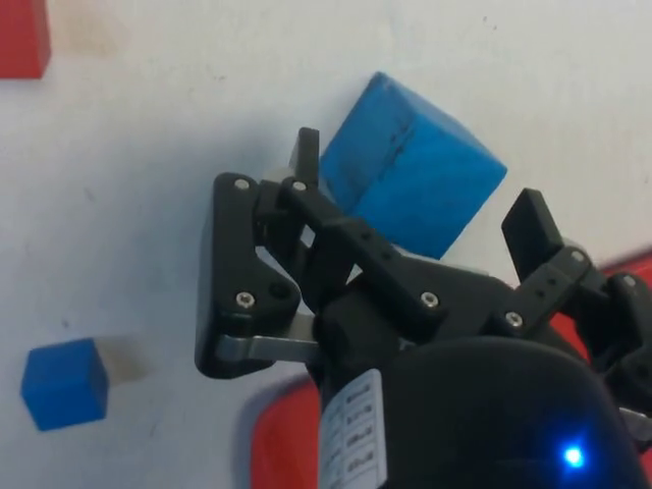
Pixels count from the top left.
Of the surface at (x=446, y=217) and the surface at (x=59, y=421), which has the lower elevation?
The surface at (x=59, y=421).

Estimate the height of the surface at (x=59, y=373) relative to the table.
2.0cm.

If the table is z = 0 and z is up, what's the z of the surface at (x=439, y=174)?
5.2cm.

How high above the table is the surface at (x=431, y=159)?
5.2cm.

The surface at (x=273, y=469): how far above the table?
2.1cm.

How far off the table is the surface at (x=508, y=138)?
0.0cm.

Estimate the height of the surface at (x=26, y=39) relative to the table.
2.9cm.

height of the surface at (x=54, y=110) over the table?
0.0cm.

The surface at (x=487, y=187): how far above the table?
5.2cm.

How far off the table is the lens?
24.9cm.

